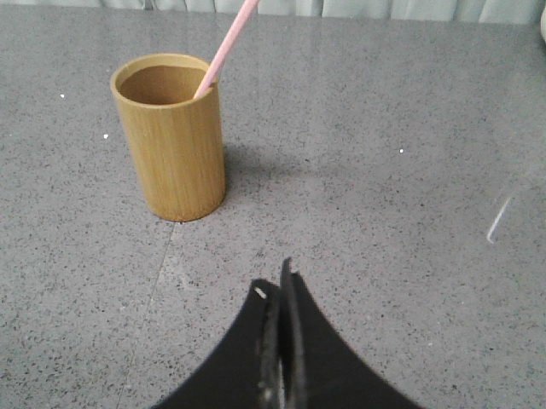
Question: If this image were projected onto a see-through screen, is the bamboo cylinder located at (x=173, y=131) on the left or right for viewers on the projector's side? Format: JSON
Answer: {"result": "left"}

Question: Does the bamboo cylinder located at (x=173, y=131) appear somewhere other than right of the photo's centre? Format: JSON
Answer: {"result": "yes"}

